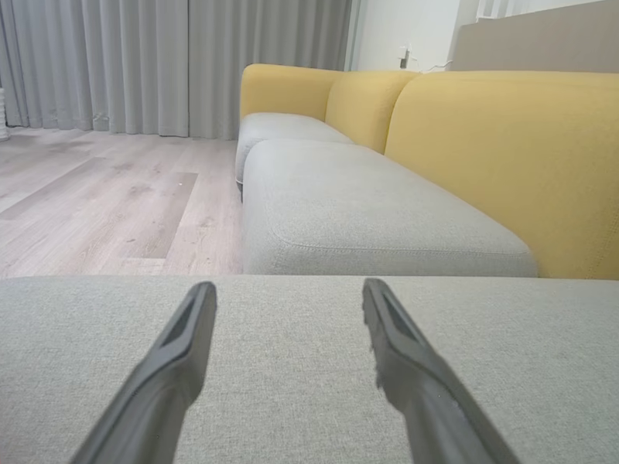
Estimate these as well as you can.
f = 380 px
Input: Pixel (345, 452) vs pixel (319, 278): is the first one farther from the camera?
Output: No
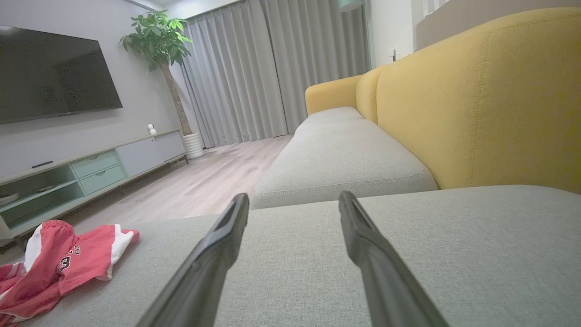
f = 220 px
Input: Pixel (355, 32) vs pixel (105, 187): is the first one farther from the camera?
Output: Yes
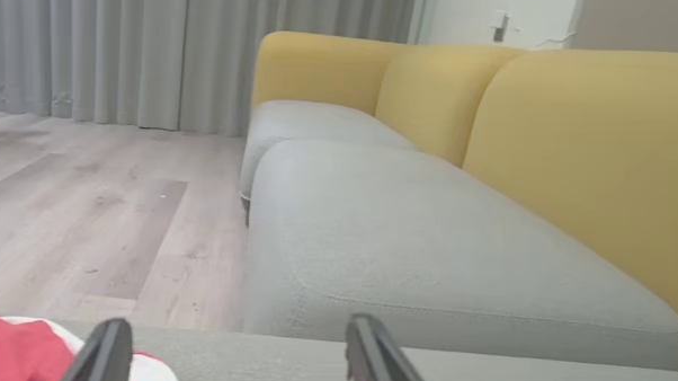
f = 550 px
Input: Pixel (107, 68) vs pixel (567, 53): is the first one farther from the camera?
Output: Yes
